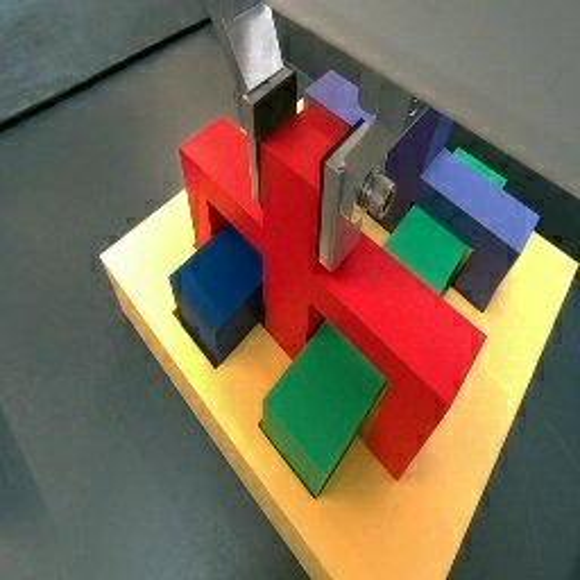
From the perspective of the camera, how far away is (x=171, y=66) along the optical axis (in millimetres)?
419

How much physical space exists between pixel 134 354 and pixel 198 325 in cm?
9.2

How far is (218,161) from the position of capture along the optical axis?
6.88 inches

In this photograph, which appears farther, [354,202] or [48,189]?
[48,189]

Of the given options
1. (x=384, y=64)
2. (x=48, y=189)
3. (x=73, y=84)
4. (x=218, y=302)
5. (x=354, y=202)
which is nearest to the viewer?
(x=384, y=64)

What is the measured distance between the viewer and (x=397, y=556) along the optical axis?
0.159 m

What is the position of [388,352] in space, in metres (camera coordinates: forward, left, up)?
(0.131, -0.039, -0.017)

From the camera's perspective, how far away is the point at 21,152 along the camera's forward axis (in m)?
0.341

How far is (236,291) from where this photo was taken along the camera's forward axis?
18.5cm

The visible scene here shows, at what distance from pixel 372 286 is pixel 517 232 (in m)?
0.109

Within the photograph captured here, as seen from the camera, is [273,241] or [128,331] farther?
[128,331]

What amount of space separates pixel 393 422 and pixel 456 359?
36mm

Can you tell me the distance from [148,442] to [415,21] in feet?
0.748

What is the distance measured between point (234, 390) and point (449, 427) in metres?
0.116

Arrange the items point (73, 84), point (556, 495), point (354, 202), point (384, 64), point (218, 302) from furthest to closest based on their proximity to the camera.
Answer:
point (73, 84)
point (556, 495)
point (218, 302)
point (354, 202)
point (384, 64)

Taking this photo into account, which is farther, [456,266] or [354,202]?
[456,266]

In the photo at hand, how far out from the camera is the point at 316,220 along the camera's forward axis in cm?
12.7

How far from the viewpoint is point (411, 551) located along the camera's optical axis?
160 mm

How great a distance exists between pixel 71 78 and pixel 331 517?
16.44 inches

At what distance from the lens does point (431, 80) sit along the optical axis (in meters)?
0.065

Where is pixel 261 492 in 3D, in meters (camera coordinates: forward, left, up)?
(0.184, 0.011, -0.080)

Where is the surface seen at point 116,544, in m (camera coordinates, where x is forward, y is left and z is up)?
(0.202, 0.096, -0.111)

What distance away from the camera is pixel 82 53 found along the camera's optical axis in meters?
0.386
